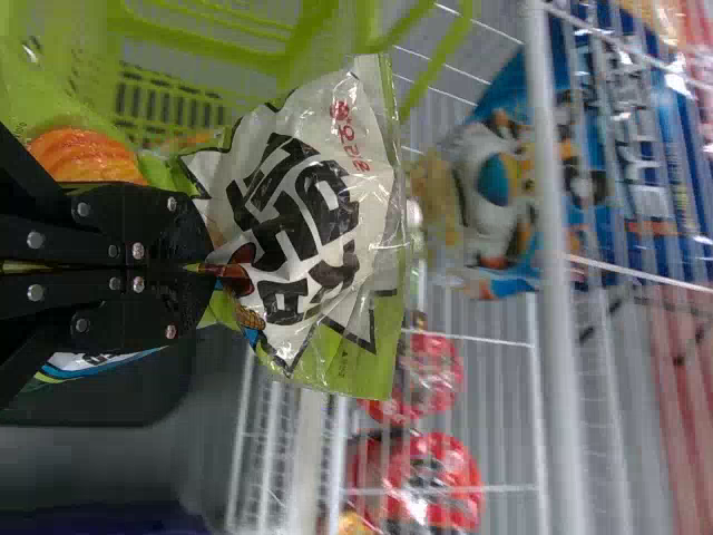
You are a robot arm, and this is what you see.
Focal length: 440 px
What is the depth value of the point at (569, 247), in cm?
37.1 cm.
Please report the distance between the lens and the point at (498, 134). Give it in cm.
43.6 cm.
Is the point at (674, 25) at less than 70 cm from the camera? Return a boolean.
True
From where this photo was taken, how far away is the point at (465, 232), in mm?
451 mm.
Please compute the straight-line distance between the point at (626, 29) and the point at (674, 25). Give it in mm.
40 mm.
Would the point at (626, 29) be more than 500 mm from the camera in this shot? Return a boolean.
False
